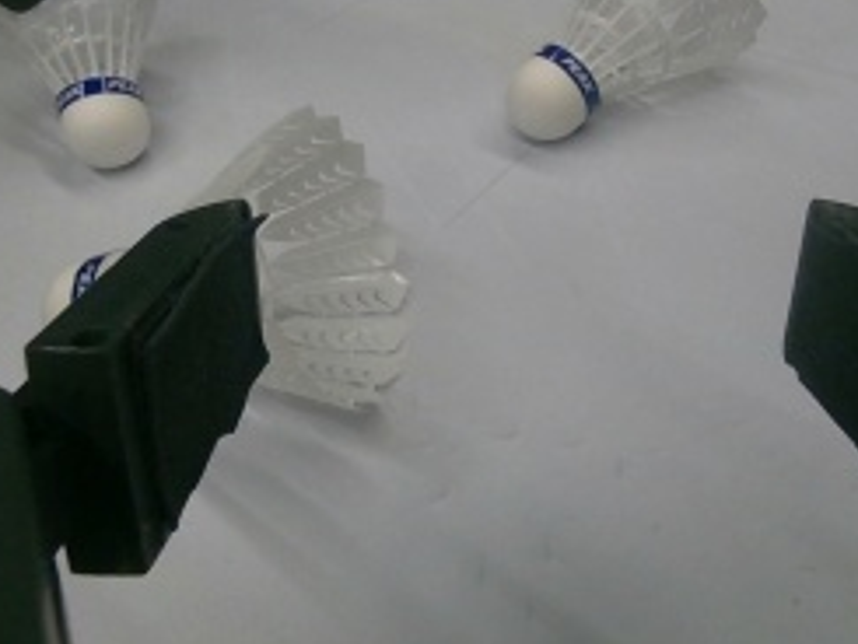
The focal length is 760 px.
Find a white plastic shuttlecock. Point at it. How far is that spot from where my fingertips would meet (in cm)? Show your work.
Where the fingertips would meet: pixel (524, 272), depth: about 11.2 cm
White plastic shuttlecock: pixel (334, 288), depth: about 16.7 cm
Ahead = object depth - fingertip depth = 16.7 - 11.2 = 5.5 cm
Right of the fingertips: about -3.7 cm
Down from the fingertips: about 0.7 cm
Distance = sqrt(ahead^2 + right^2 + down^2) = sqrt(5.5^2 + (-3.7)^2 + 0.7^2) = 6.7 cm
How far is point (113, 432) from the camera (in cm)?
6.2
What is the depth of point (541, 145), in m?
0.236
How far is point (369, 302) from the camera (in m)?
0.167
